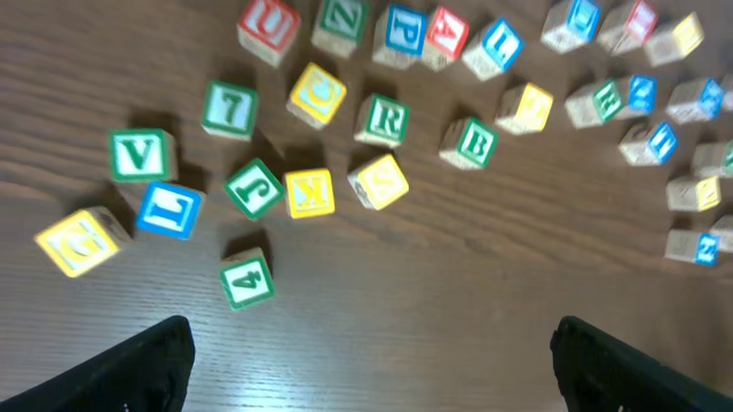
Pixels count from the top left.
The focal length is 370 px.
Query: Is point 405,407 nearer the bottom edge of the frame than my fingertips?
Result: Yep.
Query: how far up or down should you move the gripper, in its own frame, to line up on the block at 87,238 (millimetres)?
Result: 39 mm down.
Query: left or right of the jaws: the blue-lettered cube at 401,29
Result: Right.
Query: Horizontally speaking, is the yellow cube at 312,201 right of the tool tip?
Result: Nope.
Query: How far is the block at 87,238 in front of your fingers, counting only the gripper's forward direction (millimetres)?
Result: 113 mm.
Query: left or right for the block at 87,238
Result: Left.
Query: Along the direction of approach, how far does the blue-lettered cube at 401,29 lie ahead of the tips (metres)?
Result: 0.224 m.
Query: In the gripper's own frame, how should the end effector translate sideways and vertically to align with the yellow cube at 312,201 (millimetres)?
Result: 38 mm left, then 37 mm down.
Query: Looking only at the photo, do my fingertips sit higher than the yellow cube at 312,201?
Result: Nope.
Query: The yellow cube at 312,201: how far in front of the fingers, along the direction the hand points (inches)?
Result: 6.2 in.
